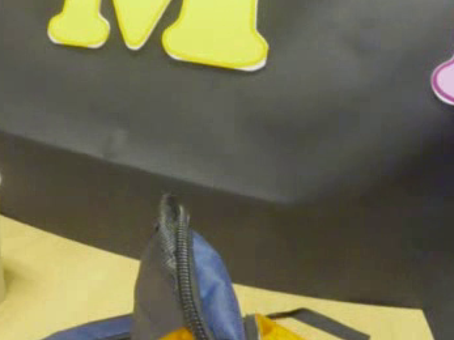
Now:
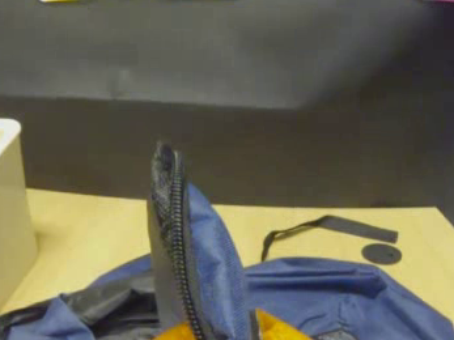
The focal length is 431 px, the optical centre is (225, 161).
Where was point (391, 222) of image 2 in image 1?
[367, 324]
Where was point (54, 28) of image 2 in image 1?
[60, 72]
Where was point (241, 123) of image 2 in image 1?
[228, 205]
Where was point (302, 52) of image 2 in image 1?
[304, 143]
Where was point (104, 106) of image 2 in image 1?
[96, 163]
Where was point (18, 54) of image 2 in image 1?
[24, 93]
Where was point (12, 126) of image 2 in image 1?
out of view
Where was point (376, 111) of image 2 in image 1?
[372, 214]
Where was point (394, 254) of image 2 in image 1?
out of view
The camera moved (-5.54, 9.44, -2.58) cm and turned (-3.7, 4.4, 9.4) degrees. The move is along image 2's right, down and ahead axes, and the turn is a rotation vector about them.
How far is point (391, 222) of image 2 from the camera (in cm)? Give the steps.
Match in image 1: (367, 324)
Lens distortion: too large to triangulate
Depth by eye ≈ 62.4 cm
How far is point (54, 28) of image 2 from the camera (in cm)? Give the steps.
Match in image 1: (60, 72)
Lens distortion: too large to triangulate
Depth by eye ≈ 61.7 cm
